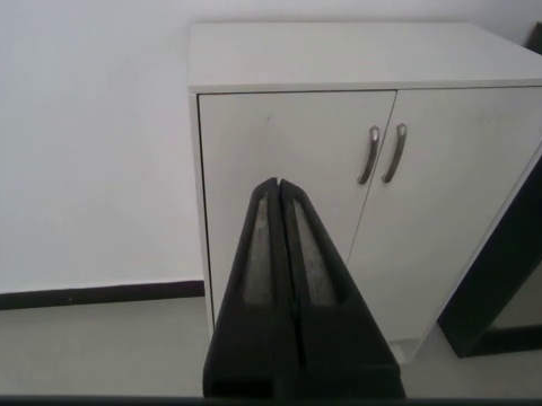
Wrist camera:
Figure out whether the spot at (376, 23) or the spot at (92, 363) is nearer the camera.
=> The spot at (376, 23)
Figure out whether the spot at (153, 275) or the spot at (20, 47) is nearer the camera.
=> The spot at (20, 47)
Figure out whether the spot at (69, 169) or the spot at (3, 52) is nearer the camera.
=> The spot at (3, 52)
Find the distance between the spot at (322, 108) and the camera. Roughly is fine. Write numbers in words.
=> Forty-five centimetres
